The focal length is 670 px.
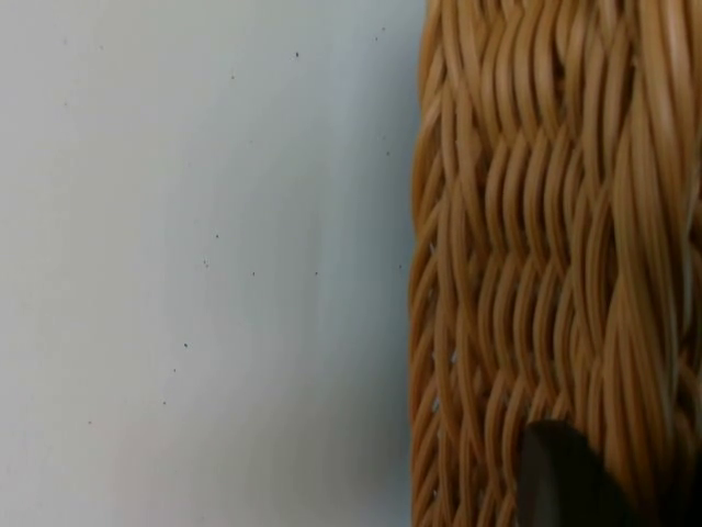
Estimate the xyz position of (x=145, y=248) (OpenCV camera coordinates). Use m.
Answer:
(-0.060, -0.008, 0.192)

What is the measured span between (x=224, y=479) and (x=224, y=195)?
0.093 m

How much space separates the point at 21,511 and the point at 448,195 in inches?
5.33

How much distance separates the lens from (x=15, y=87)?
0.528 feet

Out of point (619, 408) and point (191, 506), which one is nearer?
point (619, 408)

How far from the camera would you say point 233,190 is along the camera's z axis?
8.37 inches

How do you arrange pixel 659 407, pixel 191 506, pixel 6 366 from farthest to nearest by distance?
pixel 191 506
pixel 6 366
pixel 659 407

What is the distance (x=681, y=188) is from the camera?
9.7cm

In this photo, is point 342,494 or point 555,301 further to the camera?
point 342,494

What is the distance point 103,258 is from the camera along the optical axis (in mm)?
183

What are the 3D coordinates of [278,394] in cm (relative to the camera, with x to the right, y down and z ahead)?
(-2.7, 4.1, 23.4)

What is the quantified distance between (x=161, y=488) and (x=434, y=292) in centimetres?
11.1

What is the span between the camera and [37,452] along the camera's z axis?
0.177 m

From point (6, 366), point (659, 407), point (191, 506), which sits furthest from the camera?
point (191, 506)

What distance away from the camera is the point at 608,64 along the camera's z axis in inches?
4.27

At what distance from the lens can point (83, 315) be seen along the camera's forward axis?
0.596 feet

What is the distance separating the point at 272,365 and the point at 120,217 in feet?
0.244

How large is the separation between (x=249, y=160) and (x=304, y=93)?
0.028m

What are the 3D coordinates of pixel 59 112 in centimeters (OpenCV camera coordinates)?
(-7.4, -4.1, 16.9)

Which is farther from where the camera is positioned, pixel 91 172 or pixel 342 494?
pixel 342 494

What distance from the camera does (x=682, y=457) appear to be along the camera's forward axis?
10.8 centimetres

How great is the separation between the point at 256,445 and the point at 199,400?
0.101 feet

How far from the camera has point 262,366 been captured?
0.228 m
